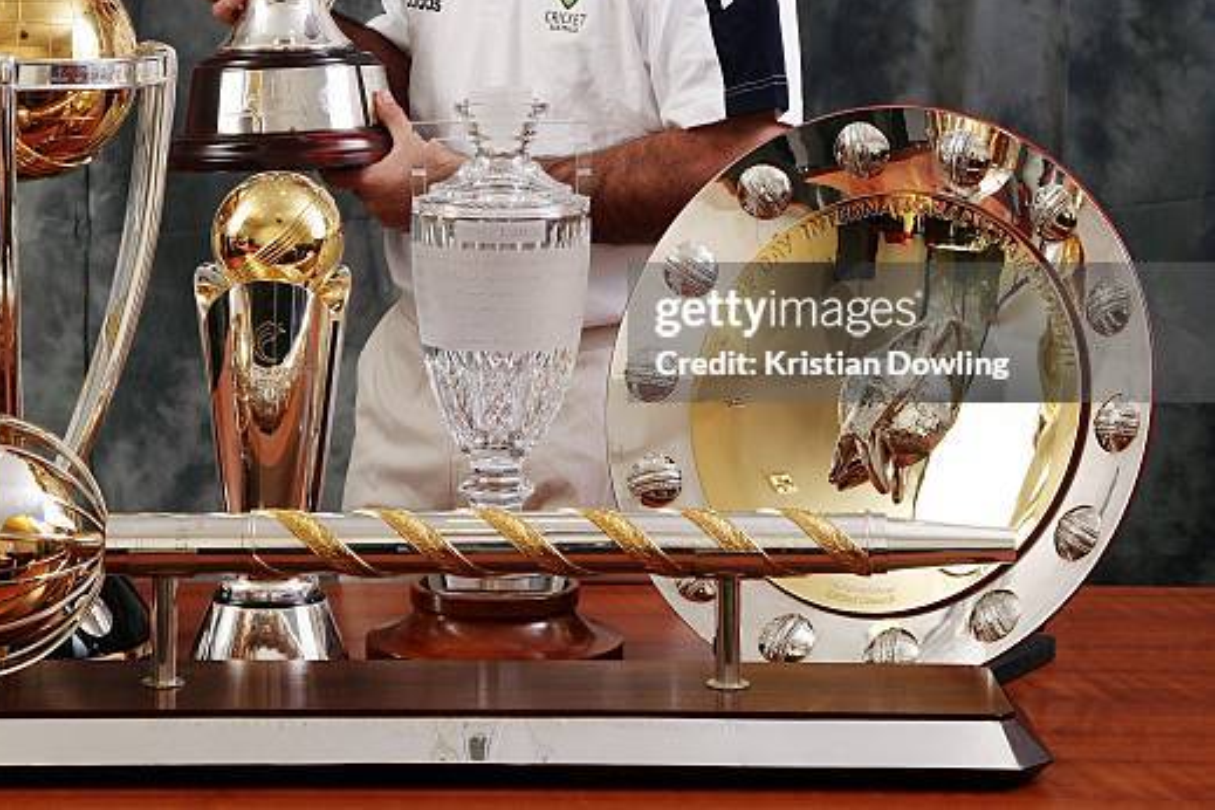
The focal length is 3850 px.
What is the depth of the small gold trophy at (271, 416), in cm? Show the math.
Opposite edges: (277, 170), (277, 662)
Physical size: about 39.1 cm
Apparent size = 662 - 170 = 492 px
Depth = focal length * physical size / apparent size = 3850 * 39.1 / 492 = 306.0 cm
